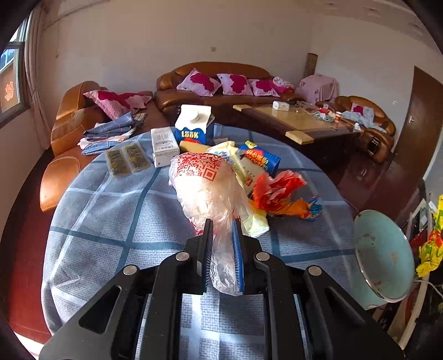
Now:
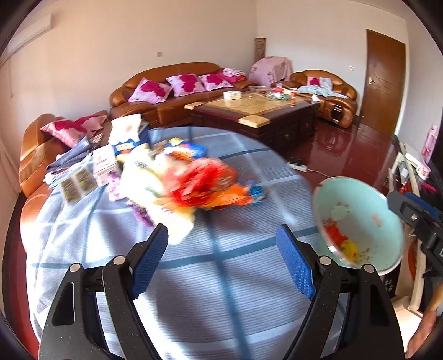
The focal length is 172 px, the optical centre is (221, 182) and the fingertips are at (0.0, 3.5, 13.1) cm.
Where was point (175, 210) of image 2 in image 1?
[254, 212]
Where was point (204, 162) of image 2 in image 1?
[290, 174]
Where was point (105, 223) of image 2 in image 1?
[162, 207]
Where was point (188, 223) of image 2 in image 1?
[264, 225]
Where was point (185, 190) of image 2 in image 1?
[272, 196]
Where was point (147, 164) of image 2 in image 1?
[234, 162]
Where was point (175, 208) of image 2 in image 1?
[254, 209]
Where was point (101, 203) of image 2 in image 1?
[156, 185]
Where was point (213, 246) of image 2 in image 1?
[276, 250]
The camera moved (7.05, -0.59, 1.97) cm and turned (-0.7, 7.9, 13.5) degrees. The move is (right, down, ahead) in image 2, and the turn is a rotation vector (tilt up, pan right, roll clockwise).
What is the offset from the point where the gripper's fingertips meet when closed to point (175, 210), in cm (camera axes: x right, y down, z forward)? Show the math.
In image 1: (254, 212)
Lens distortion: small
Without the rotation = (254, 212) rotated by (0.7, -7.9, -13.5) degrees = (236, 204)
Parallax in x = 236 − 175 = 61 px
Pixels from centre = 236 − 221 = 15 px
Depth = (focal length × move right − pixels from centre × move ahead) / parallax = (172 × 7.05 − 15 × 1.97) / 61 = (1212.6 − 29.55) / 61 = 1183.05 / 61 = 19.4 cm
Right of the camera ≈ -5.4 cm
Down from the camera ≈ 3.3 cm
Offset = (right, down, depth) − fingertips = (-5.4, 3.3, 19.4) − (0.0, 3.5, 13.1) = (-5.4, -0.2, 6.3) cm
Between the fingers? no
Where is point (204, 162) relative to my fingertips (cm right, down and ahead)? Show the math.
In image 1: (290, 174)
Lens distortion: too large to triangulate
Depth by eye ≈ 18.3 cm
Right of the camera = (x − centre x) × depth / focal length = (204 − 221) × 18.3 / 172 = -1.8 cm
Down from the camera = (y − centre y) × depth / focal length = (162 − 182) × 18.3 / 172 = -2.1 cm
Offset = (right, down, depth) − fingertips = (-1.8, -2.1, 18.3) − (0.0, 3.5, 13.1) = (-1.8, -5.6, 5.2) cm
Between the fingers? no
